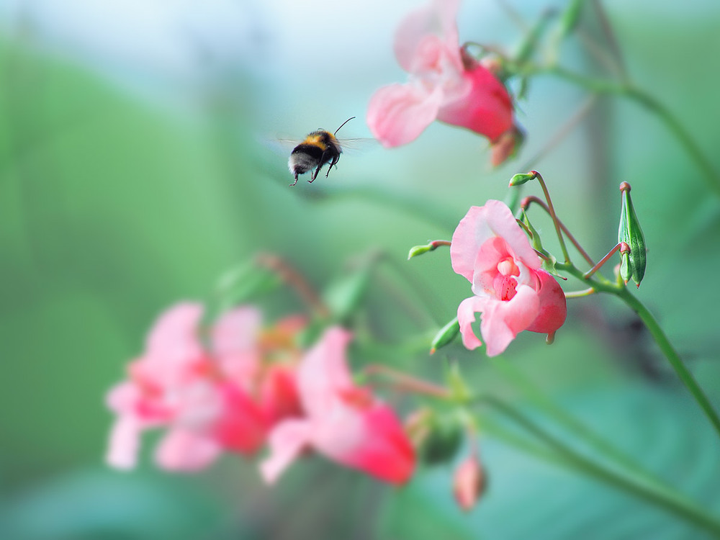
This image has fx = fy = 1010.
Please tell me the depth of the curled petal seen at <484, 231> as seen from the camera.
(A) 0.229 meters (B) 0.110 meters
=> A
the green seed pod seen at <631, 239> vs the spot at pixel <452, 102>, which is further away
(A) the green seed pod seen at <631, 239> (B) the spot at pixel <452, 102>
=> B
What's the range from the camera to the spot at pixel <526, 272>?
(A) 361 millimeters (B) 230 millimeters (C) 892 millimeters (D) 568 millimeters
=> B
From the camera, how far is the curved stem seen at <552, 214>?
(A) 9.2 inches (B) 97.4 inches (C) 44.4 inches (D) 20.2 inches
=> A
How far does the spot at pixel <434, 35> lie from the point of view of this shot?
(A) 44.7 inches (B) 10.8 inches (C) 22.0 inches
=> B
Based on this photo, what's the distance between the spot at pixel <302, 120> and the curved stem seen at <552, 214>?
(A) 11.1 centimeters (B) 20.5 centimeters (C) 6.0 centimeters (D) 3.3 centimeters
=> A
